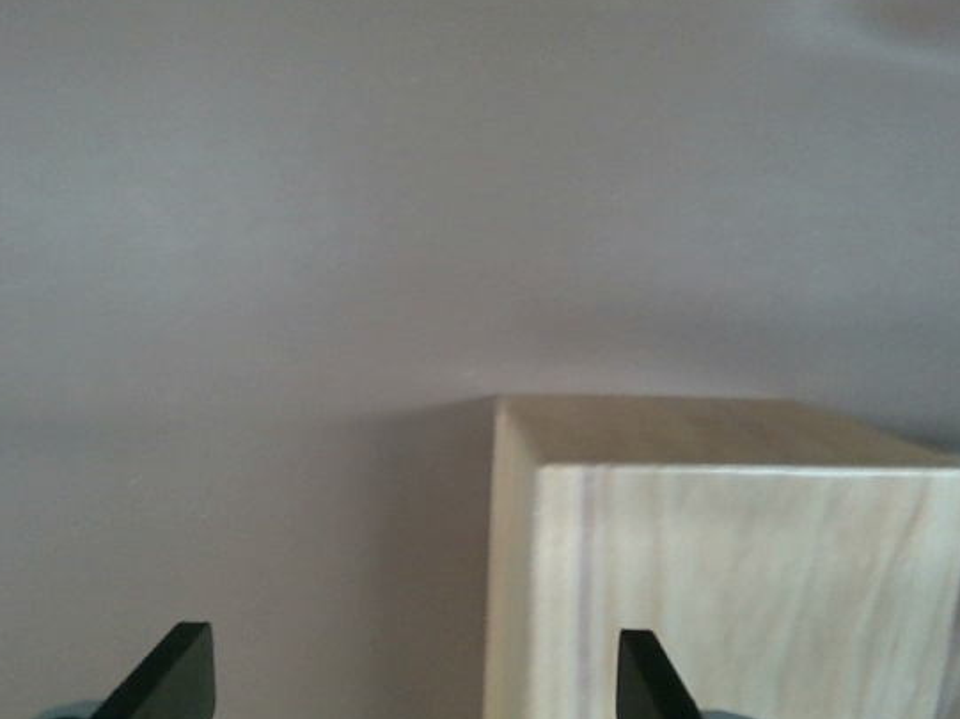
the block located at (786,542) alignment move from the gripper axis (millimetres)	right by 200 and down by 35
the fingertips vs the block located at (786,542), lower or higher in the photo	lower
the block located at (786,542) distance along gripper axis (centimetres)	23
